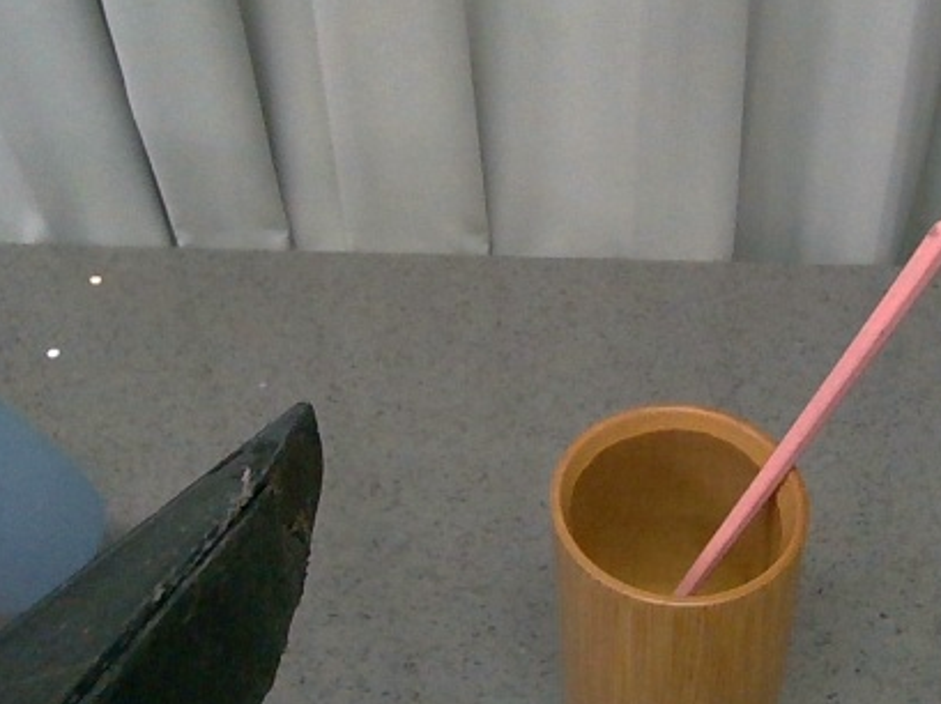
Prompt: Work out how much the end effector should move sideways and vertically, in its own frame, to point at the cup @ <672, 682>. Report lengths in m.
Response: The gripper should go 0.012 m right and 0.188 m down.

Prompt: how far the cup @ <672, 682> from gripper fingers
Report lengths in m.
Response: That's about 0.210 m.

